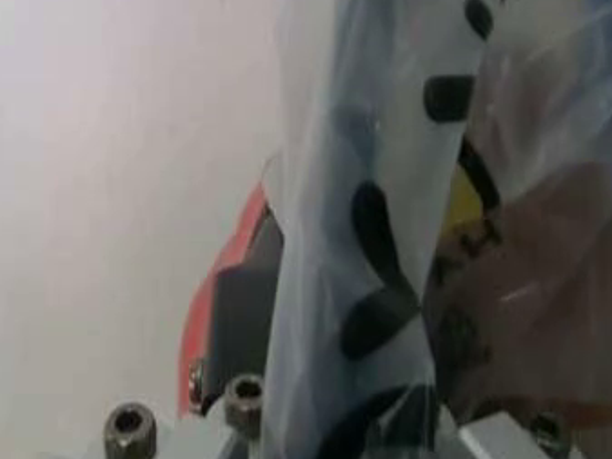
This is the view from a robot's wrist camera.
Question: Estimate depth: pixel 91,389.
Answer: 415 mm.

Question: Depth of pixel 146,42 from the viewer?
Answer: 374 mm.

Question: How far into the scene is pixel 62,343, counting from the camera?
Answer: 397 mm.

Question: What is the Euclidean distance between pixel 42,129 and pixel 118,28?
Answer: 69 mm.

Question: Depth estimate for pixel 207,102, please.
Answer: 402 mm.

